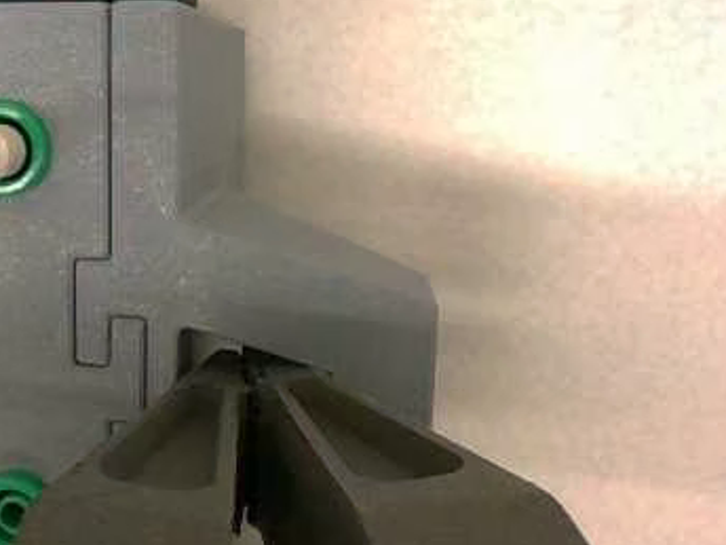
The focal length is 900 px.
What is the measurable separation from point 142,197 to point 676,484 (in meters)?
0.151

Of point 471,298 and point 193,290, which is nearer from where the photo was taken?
point 193,290

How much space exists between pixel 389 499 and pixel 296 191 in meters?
0.134

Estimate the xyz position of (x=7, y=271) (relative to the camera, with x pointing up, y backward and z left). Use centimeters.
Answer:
(0.0, -14.0, 5.8)

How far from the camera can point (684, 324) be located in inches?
8.68

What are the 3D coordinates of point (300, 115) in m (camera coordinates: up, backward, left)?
(0.037, -0.209, 0.015)

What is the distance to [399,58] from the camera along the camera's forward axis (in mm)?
206

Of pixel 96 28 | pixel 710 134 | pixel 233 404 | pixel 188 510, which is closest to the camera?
pixel 188 510

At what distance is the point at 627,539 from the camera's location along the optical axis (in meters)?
0.231

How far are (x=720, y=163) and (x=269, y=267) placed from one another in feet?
0.389

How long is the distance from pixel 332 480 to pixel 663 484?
0.158 m

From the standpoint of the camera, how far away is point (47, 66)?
0.136m

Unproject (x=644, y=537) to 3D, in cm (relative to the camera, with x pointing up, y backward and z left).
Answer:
(-6.2, -23.1, -6.4)

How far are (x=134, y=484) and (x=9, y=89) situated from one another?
7.9 centimetres

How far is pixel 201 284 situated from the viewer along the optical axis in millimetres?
140

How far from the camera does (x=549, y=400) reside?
22.4cm

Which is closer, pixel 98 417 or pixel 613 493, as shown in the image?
pixel 98 417

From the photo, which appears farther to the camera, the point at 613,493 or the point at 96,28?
the point at 613,493

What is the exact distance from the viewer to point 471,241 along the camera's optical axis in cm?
21.6

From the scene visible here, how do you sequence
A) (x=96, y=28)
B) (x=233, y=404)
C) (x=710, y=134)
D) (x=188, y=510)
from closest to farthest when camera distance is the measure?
(x=188, y=510) < (x=233, y=404) < (x=96, y=28) < (x=710, y=134)

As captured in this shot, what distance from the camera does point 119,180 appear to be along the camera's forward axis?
0.138 m

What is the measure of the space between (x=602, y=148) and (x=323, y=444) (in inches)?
5.27

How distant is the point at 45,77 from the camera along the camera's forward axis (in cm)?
13.6
